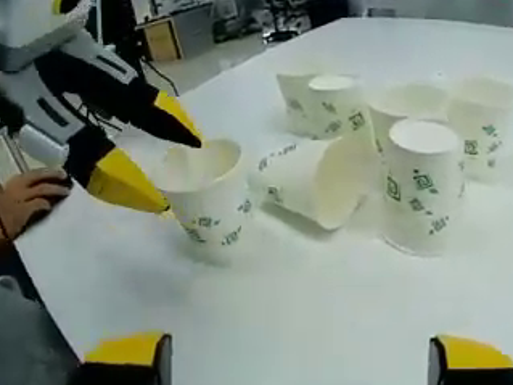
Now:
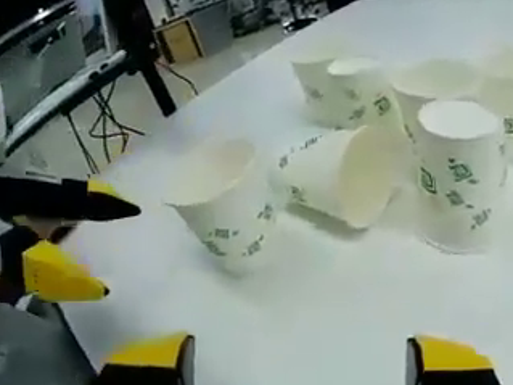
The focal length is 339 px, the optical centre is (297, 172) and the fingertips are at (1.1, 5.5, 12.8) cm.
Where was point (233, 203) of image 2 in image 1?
[217, 196]
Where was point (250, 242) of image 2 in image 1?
[229, 232]
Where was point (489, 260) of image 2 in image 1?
[446, 263]
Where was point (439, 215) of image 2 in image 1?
[402, 219]
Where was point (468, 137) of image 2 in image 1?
[432, 152]
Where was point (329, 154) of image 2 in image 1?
[306, 161]
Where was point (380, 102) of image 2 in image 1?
[355, 117]
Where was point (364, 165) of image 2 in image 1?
[336, 172]
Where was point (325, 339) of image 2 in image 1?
[296, 326]
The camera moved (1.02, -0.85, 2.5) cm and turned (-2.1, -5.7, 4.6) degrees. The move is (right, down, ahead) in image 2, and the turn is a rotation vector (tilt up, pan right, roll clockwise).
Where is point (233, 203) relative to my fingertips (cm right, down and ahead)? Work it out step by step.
Match in image 1: (217, 196)
Lens distortion: small
With the camera's turn undone = (217, 196) rotated by (2.1, 5.7, -4.6) degrees = (254, 188)
Shift in x = 254 - 233 = 21 px
Pixels from centre = 254 - 297 = -43 px
Depth = (focal length * move right - pixels from centre * move ahead) / shift = (339 * 1.02 - (-43) * 2.5) / 21 = (345.78 - (-107.5)) / 21 = 453.28 / 21 = 21.6 cm
Right of the camera = (x - centre x) * depth / focal length = (233 - 297) * 21.6 / 339 = -4.1 cm
Down from the camera = (y - centre y) * depth / focal length = (203 - 172) * 21.6 / 339 = 2.0 cm
Offset = (right, down, depth) - fingertips = (-4.1, 2.0, 21.6) - (1.1, 5.5, 12.8) = (-5.2, -3.5, 8.8) cm
Between the fingers? no
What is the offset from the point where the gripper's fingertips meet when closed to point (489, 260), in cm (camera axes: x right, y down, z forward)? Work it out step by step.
Match in image 1: (446, 263)
Lens distortion: too large to triangulate
Depth ~ 19.5 cm
Right of the camera ~ 12.8 cm
Down from the camera ~ 5.9 cm
Offset = (right, down, depth) - fingertips = (12.8, 5.9, 19.5) - (1.1, 5.5, 12.8) = (11.7, 0.4, 6.7) cm
Between the fingers? no
